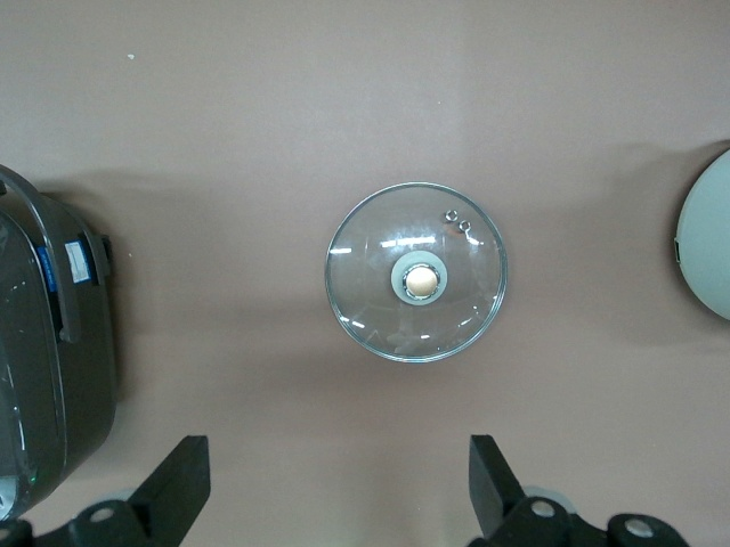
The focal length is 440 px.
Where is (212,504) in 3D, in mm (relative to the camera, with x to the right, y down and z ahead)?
(-230, 334, 647)

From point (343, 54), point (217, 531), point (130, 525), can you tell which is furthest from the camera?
point (217, 531)

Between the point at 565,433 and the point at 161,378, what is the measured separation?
57.7 cm

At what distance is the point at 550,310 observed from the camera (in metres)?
0.599

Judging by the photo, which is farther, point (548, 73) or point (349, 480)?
point (349, 480)

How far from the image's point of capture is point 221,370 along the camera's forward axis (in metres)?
0.611

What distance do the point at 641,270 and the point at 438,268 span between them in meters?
0.282

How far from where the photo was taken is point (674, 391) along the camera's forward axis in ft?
2.037

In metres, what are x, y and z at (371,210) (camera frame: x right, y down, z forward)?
(0.004, -0.088, 0.572)

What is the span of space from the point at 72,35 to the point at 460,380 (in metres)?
0.659

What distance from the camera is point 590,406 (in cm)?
62.4

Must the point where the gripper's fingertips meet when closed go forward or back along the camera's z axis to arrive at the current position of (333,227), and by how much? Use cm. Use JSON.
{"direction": "forward", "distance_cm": 41.3}

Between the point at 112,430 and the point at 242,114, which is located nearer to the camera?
the point at 242,114

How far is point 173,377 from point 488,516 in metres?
0.575

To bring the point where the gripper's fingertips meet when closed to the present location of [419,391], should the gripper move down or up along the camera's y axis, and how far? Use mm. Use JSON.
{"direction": "down", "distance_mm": 96}

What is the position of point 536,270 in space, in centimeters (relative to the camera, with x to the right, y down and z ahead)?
(22.5, -1.1, 58.9)

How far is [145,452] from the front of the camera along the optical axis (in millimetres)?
632

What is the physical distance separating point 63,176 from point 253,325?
0.308 metres

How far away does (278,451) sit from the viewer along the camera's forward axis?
633mm

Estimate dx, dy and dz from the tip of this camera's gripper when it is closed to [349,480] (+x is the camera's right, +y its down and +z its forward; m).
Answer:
(-0.017, 0.232, 0.478)

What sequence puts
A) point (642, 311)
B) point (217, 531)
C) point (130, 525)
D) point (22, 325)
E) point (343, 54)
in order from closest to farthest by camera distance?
point (130, 525), point (22, 325), point (343, 54), point (642, 311), point (217, 531)

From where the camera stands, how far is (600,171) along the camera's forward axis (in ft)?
1.857

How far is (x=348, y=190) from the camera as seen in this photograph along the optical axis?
1.865 feet

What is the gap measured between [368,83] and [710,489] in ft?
2.478

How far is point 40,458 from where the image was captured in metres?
0.448

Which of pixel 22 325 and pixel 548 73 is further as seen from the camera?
pixel 548 73

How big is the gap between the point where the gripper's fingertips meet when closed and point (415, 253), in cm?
41.0
